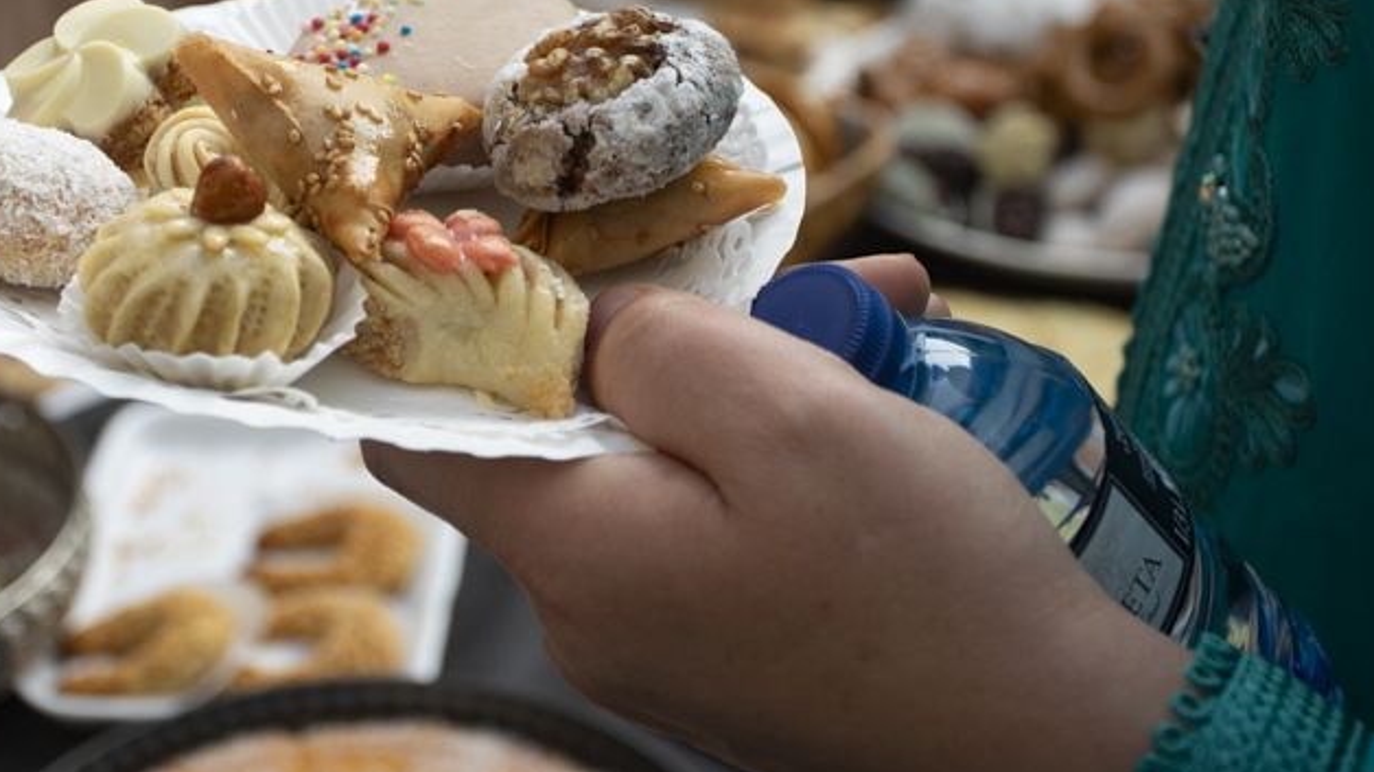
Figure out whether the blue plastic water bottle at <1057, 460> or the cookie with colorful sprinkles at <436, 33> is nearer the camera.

the blue plastic water bottle

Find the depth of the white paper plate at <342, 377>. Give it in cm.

62 cm

